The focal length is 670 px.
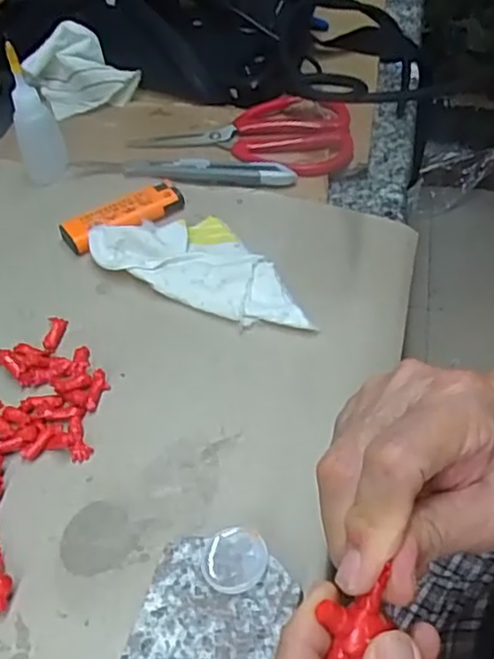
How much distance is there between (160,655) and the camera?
0.824 feet

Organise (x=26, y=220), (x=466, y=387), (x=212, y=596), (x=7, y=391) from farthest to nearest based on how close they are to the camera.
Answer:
(x=26, y=220) > (x=7, y=391) > (x=212, y=596) > (x=466, y=387)

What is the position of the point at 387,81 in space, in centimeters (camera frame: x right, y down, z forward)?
(12.5, -22.0, 59.3)

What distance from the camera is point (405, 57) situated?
613mm

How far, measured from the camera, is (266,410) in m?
0.345

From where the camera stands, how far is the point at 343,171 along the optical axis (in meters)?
0.487

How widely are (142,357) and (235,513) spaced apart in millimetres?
109

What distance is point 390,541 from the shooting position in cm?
19.8

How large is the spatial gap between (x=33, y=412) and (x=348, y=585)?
0.205 metres

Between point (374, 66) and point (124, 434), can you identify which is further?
point (374, 66)

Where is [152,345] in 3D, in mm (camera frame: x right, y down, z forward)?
(-53, 9, 376)

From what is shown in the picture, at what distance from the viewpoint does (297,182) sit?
1.539 ft

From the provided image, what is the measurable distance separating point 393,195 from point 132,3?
28.7 centimetres

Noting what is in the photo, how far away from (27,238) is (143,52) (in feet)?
0.664

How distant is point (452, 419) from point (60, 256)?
29.9 centimetres

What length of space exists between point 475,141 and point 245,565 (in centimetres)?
160.5

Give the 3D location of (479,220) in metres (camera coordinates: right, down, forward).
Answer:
(0.578, -0.272, 1.639)

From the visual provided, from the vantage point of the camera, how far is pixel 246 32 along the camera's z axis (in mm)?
579

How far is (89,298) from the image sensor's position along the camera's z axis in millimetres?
403

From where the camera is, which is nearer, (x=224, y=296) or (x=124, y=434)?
(x=124, y=434)

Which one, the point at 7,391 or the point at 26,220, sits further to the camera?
the point at 26,220

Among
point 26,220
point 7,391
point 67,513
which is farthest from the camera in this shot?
point 26,220

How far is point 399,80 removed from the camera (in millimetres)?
599
